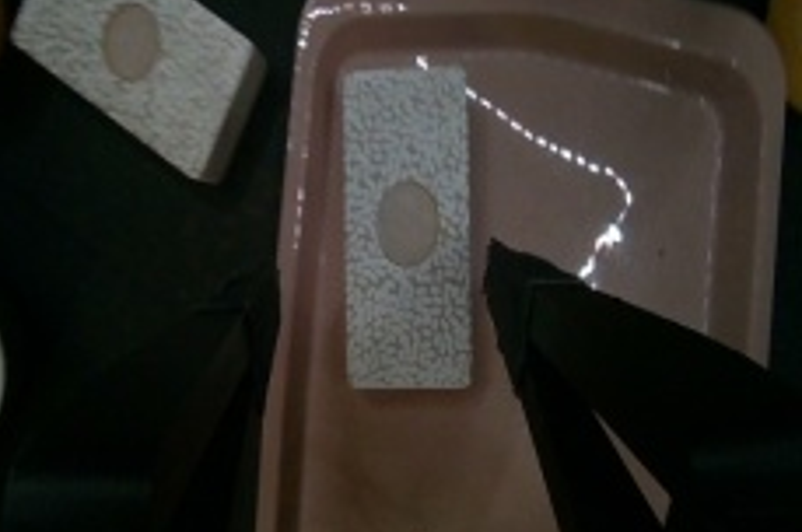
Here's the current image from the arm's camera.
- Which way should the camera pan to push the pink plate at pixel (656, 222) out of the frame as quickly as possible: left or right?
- Left
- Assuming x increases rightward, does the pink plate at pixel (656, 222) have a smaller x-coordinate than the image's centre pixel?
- No
